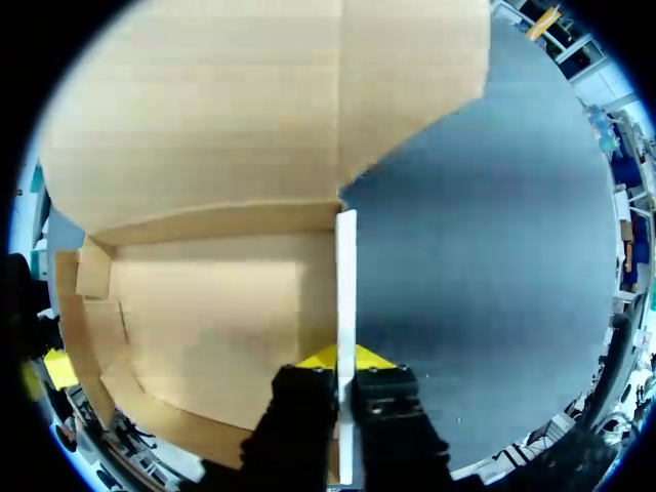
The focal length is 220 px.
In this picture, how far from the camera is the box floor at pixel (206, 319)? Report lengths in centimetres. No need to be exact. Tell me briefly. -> The camera is separated from the box floor at pixel (206, 319) by 11 cm.
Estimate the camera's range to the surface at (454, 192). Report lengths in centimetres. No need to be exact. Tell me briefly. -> The range from the camera to the surface at (454, 192) is 11 cm.
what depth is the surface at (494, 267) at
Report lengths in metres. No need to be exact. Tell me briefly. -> The camera is separated from the surface at (494, 267) by 0.11 m.
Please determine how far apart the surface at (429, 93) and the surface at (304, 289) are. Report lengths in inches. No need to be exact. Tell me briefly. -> Measured point to point, the surface at (429, 93) and the surface at (304, 289) are 6 in apart.
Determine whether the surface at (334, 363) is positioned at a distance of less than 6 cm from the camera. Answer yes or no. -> no
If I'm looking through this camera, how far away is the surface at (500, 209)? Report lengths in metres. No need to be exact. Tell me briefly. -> From where the picture was taken, the surface at (500, 209) is about 0.11 m away.
